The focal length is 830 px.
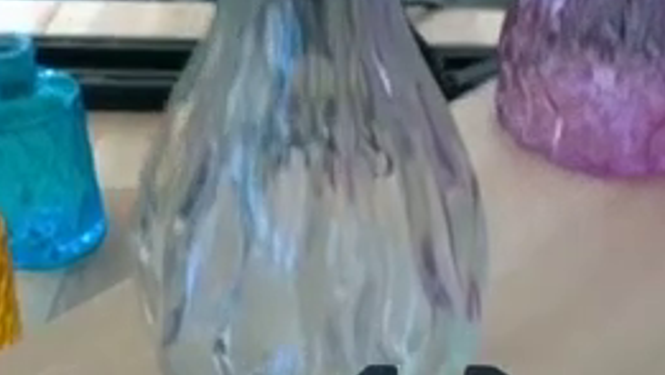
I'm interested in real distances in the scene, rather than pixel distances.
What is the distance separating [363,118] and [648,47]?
0.447 ft

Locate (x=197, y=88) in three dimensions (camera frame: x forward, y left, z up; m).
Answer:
(0.116, 0.018, 0.013)

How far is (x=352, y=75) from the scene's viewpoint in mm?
111

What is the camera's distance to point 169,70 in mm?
581

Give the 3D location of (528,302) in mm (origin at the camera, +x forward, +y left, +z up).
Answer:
(192, -46, -27)

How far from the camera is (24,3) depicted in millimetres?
702

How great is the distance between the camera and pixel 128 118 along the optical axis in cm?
55.2

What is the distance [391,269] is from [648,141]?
13.9 cm

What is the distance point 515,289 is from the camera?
7.68 inches

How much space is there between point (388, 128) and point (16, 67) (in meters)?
0.319

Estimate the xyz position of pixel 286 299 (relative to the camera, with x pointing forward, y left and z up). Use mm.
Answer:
(115, 6, -16)

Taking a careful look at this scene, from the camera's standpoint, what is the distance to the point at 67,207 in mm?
420

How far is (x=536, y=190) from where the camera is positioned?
23.1 cm

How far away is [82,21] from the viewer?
671mm

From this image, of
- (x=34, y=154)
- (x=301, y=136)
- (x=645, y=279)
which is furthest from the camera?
(x=34, y=154)

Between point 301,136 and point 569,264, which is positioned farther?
point 569,264

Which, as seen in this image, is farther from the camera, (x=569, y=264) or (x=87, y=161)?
(x=87, y=161)

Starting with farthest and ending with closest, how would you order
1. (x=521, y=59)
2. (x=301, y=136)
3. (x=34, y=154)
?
(x=34, y=154) > (x=521, y=59) > (x=301, y=136)

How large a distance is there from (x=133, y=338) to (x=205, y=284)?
0.070 meters

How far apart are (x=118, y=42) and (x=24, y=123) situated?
227mm

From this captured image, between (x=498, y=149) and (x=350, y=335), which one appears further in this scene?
(x=498, y=149)

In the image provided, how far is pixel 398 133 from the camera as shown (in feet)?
0.374

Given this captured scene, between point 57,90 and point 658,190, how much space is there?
0.941 ft
